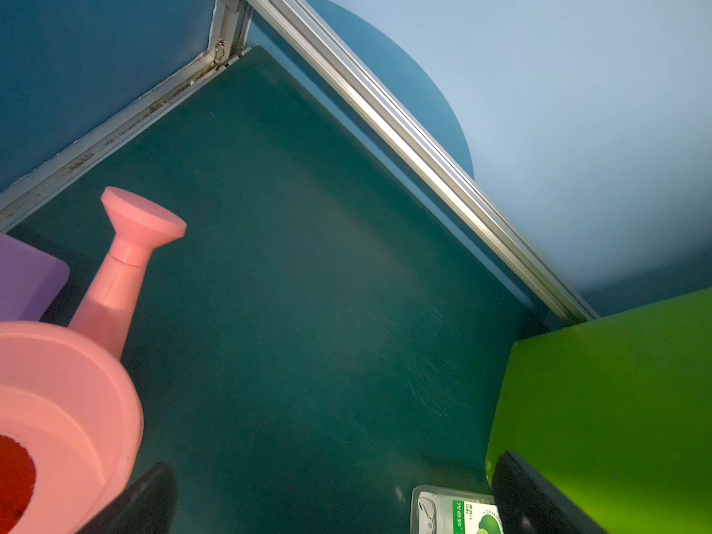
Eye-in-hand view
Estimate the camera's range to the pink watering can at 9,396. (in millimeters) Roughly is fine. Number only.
112
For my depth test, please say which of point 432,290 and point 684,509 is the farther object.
point 432,290
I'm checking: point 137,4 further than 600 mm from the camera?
no
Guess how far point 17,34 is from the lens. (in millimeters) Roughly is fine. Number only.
197
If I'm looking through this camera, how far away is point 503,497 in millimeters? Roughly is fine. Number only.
86
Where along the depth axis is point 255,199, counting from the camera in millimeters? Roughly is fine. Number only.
333
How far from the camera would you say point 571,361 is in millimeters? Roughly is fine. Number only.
404
